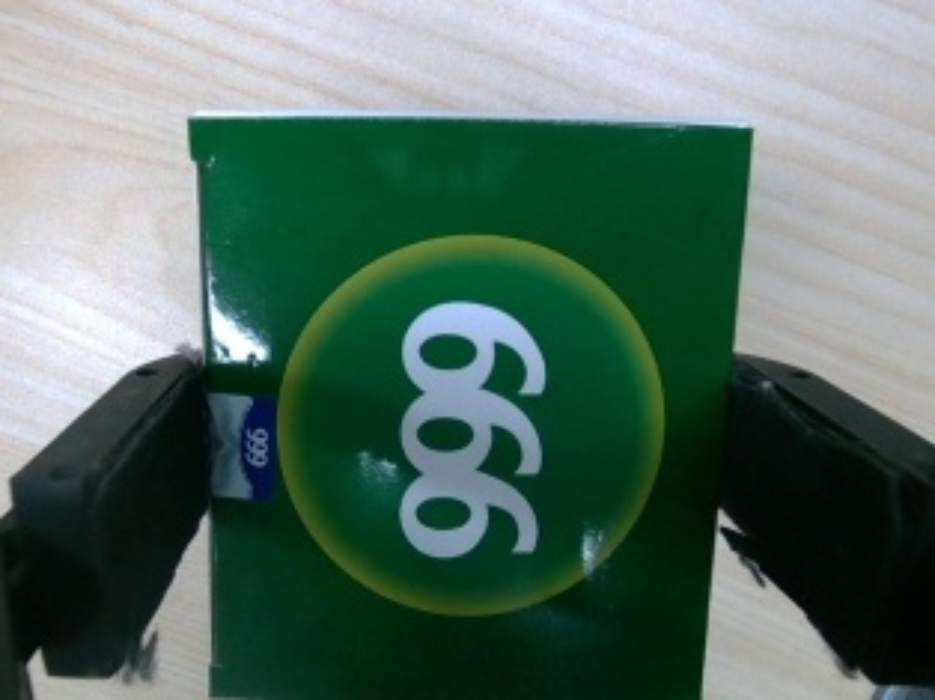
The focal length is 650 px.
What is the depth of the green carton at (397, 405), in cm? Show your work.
True size ≈ 6.6 cm
Endpoints: (212, 405), (722, 405)
Size in the image = 722 − 212 = 510 px
Depth = focal length × true size / size in the image = 650 × 6.6 / 510 = 8.4 cm
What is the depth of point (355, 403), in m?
0.083
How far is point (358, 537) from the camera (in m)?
0.086
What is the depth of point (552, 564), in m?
0.086
